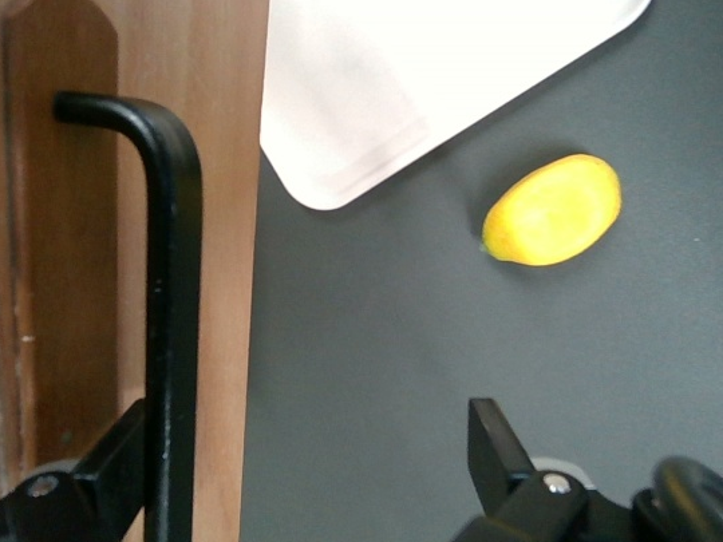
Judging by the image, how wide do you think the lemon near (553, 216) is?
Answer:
Close to 53 mm.
